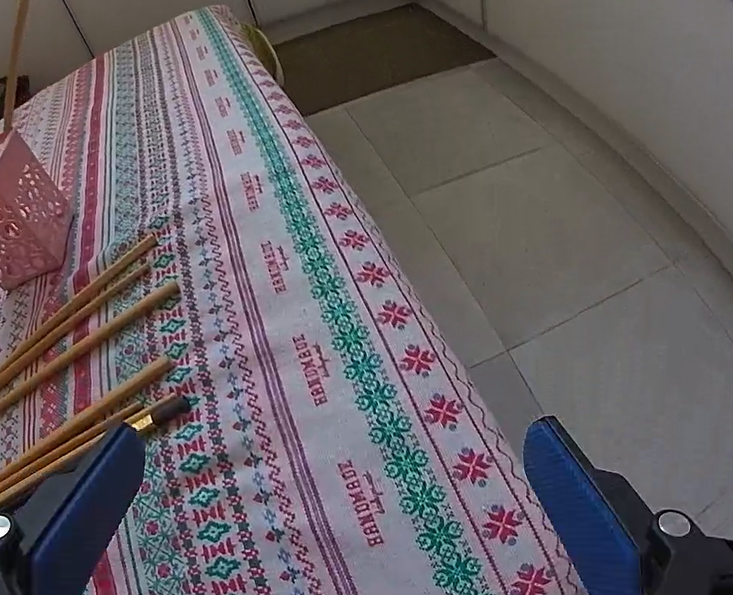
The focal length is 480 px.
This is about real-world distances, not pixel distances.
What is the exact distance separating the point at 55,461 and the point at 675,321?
674mm

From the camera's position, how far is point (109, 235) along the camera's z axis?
323 millimetres

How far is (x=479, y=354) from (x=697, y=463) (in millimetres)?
314

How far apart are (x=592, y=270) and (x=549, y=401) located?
0.668 feet

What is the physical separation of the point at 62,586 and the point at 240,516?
0.139 metres

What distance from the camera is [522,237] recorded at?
25.76 inches

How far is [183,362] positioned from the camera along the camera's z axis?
0.247 m

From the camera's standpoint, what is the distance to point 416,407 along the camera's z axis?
0.208 meters

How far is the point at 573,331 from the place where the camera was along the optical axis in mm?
560

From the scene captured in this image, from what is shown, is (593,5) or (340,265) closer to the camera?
(340,265)

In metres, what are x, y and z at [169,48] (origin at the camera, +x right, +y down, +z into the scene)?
(-0.246, -0.317, 0.506)

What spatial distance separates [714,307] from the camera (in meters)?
0.536

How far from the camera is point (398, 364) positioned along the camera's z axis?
222 mm

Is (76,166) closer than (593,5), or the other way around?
(76,166)

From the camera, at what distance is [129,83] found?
0.476 metres

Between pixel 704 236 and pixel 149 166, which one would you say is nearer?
pixel 149 166

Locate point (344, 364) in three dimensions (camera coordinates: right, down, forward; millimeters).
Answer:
(-11, 32, 228)

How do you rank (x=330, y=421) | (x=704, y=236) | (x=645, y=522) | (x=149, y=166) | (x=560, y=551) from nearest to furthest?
(x=645, y=522) < (x=560, y=551) < (x=330, y=421) < (x=149, y=166) < (x=704, y=236)

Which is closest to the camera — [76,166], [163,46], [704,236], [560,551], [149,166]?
[560,551]

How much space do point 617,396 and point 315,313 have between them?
430mm

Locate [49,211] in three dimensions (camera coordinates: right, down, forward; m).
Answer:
(-0.252, -0.069, 0.314)

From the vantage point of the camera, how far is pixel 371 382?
0.718ft

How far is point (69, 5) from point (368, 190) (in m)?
0.841
